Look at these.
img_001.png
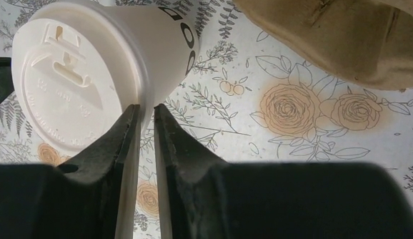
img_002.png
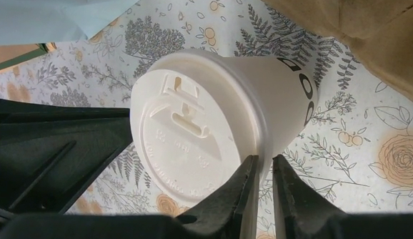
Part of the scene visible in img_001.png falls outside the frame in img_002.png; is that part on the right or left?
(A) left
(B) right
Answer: B
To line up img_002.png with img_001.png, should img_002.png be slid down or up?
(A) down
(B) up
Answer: B
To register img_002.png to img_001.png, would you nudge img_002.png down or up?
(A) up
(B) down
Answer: A
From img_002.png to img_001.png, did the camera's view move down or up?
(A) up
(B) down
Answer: B
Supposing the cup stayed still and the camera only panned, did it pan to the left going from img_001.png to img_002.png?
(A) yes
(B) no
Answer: A
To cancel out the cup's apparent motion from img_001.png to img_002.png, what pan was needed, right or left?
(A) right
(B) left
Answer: A
